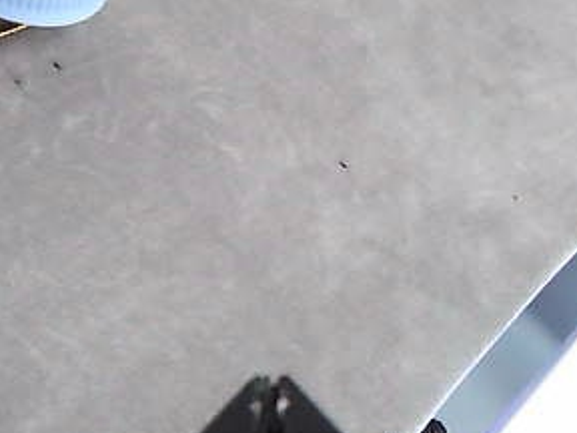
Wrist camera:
- viewer distance to the surface at (275,349): 0.430 meters
- true distance the surface at (571,237) to the surface at (295,247): 0.201 meters
- the surface at (295,247) depth estimate: 0.468 meters
- the surface at (571,237) distance from lens: 0.571 meters
- estimated depth of the surface at (281,271): 0.456 meters
- the surface at (275,349) to the surface at (413,385) dist: 0.076 meters
- the surface at (445,115) behind the surface at (413,385) (depth): 0.124 meters
